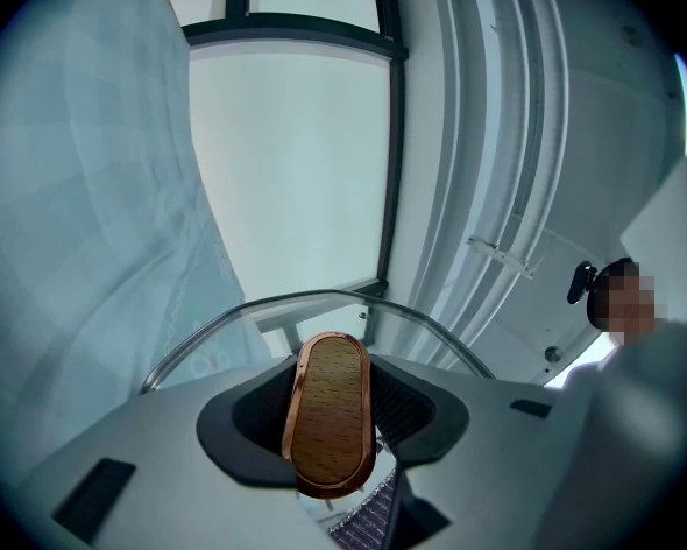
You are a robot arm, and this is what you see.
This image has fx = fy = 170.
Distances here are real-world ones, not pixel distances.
How far are the spot at pixel [305, 228] and the spot at pixel [221, 160] from each other? -> 57.1 cm
am i right that the spot at pixel [202, 269] is further from camera than the spot at pixel [183, 226] -> Yes
depth of the spot at pixel [221, 160] -> 60.5 cm
Does the spot at pixel [374, 263] appear deeper in the image than the spot at pixel [424, 235]? -> Yes
How far is the spot at pixel [305, 228] from where the picture was taken? -> 100.1 cm
How far into the scene is the spot at pixel [391, 145], counting from the camera? -> 93.5 cm
Quick check: how far is the spot at pixel [202, 269] from the spot at pixel [374, 263]? -> 125.8 cm
What's the as-the-crow-flies distance from the spot at pixel [183, 226] to the spot at pixel [391, 145]? -> 116.8 cm
